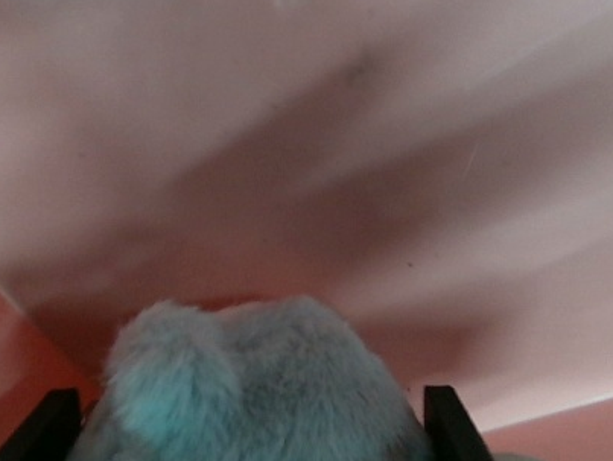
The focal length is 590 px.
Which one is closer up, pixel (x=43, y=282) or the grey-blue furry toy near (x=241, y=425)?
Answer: The grey-blue furry toy near (x=241, y=425).
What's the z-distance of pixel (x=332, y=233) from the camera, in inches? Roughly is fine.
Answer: Close to 6 in.
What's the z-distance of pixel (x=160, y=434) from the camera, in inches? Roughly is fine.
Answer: Pixel (x=160, y=434) sits about 5 in away.
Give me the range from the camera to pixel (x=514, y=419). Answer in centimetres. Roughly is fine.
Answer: Close to 19 cm.
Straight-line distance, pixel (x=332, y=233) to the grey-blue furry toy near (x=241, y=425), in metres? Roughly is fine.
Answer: It's about 0.05 m.
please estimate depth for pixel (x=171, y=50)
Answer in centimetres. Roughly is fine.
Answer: The camera is 12 cm from pixel (x=171, y=50).
